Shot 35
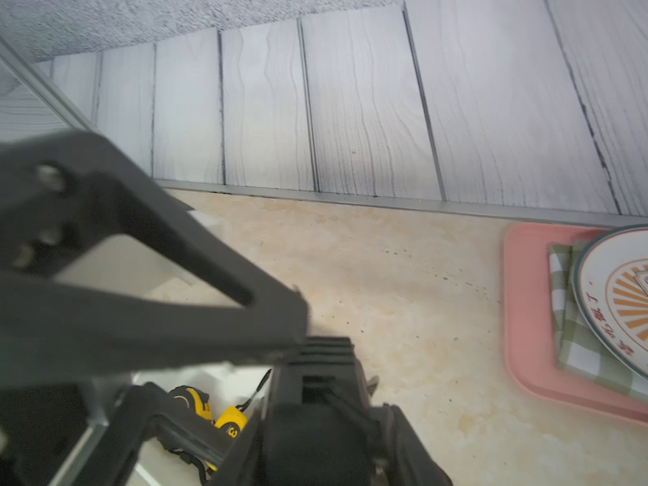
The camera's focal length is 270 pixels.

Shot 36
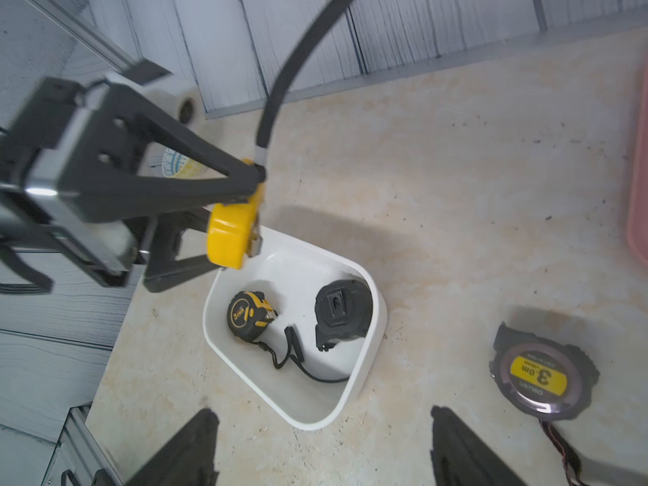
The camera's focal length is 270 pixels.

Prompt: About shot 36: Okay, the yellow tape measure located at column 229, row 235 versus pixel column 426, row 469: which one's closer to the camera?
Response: The yellow tape measure located at column 229, row 235.

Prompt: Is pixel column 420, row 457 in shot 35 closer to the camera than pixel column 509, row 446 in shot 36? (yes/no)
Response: Yes.

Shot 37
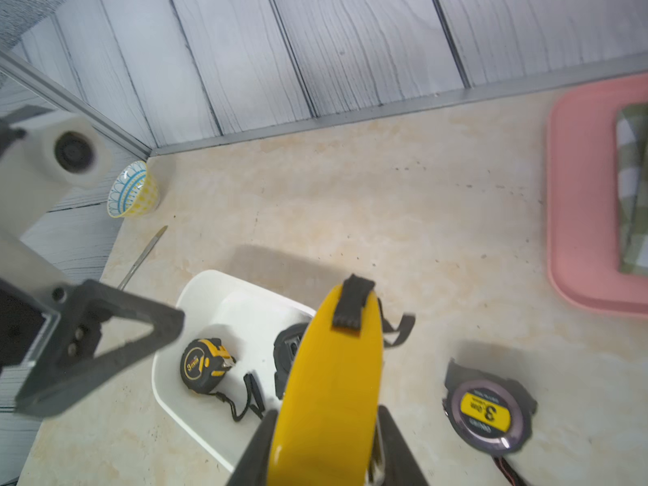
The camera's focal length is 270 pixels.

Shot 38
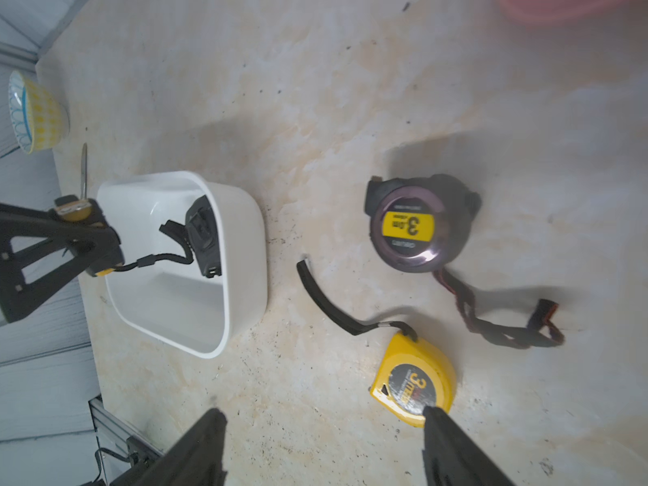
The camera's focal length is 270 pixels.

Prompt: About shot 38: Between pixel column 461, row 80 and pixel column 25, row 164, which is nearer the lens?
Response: Pixel column 461, row 80.

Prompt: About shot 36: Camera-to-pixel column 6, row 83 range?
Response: 49.7 cm.

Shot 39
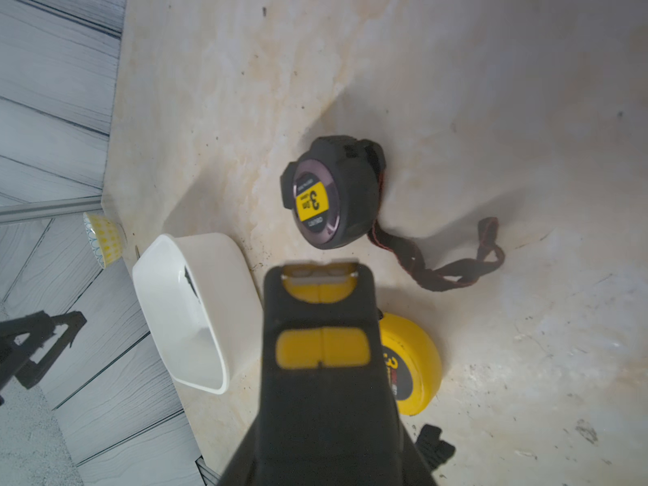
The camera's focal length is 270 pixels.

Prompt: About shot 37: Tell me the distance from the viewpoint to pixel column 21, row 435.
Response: 51.3 cm.

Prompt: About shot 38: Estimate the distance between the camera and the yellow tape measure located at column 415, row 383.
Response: 19.2 cm.

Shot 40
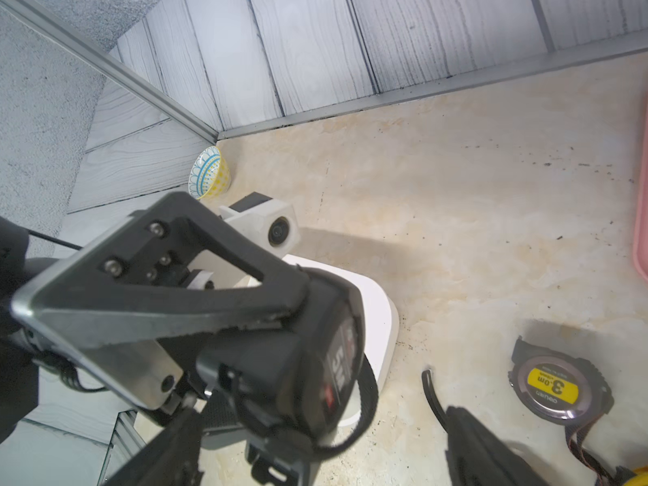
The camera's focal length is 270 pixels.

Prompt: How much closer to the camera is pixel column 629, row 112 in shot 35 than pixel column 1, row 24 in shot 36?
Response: 17.9 cm.

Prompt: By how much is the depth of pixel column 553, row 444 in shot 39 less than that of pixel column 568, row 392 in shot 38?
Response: 2.6 cm.

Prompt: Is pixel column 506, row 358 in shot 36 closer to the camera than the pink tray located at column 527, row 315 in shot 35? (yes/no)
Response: Yes.

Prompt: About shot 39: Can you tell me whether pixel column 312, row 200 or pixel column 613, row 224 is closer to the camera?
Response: Pixel column 613, row 224.

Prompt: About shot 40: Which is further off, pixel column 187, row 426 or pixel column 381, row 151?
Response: Pixel column 381, row 151.

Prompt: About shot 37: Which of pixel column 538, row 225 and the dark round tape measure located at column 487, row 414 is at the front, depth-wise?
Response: The dark round tape measure located at column 487, row 414.

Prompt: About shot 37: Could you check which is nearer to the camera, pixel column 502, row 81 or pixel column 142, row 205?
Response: Pixel column 502, row 81.

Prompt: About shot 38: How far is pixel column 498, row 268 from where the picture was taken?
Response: 18.0 cm.

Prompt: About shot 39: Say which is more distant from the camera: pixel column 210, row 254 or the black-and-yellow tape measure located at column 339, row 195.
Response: Pixel column 210, row 254.

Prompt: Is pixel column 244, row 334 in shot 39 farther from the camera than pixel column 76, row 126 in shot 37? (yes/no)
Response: Yes.

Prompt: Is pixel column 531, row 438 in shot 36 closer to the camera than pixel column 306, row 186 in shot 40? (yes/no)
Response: Yes.

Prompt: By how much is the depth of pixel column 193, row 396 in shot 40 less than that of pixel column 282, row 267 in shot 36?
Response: 28.7 cm.

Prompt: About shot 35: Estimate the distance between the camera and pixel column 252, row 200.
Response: 55.5 cm.

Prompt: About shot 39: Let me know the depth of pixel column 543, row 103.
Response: 11.7 cm.

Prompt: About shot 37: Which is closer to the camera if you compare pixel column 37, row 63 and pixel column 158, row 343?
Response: Pixel column 158, row 343.

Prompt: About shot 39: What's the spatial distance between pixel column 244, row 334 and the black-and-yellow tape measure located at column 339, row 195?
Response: 18.3 cm.

